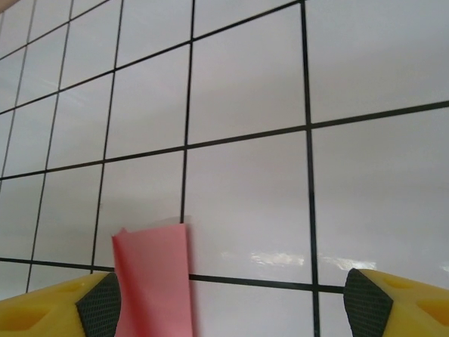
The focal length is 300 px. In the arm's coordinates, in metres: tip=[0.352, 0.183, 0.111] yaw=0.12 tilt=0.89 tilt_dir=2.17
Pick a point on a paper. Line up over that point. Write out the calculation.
Paper: at (154, 326)
Going straight down, the gripper lands at: (314, 276)
Gap right in the picture: about -0.122 m
Gap up in the picture: about -0.036 m
Picture right, in the arm's axes = (cos(yaw), sin(yaw)) = (cos(0.12), sin(0.12)) = (0.993, 0.120)
Picture up, in the arm's axes = (-sin(yaw), cos(yaw)) = (-0.120, 0.993)
Move = gap right * picture right + gap up * picture up = -0.122 * (0.993, 0.120) + (-0.036) * (-0.120, 0.993) = (-0.117, -0.050) m
Target = tip + move = (0.352, 0.183) + (-0.117, -0.050) = (0.235, 0.133) m
Distance to move = sqrt((-0.117)^2 + (-0.050)^2) = 0.127 m
Lined up before moving (within 0.02 m)? 0.127 >= 0.02, so no
